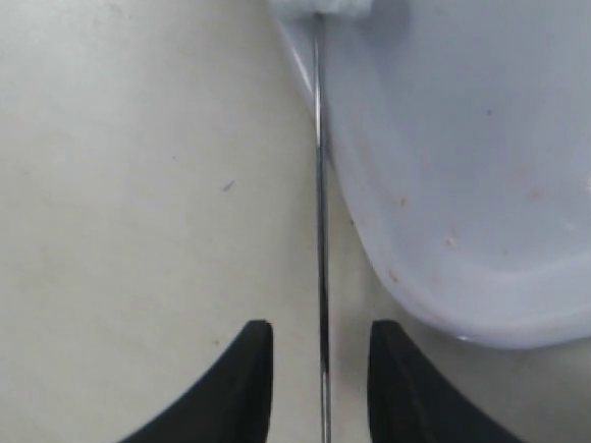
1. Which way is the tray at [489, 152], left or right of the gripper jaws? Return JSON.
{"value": "right"}
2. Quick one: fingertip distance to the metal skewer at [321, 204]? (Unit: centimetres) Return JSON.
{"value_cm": 4.0}
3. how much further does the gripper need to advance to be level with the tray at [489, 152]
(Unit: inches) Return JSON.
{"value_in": 0.6}
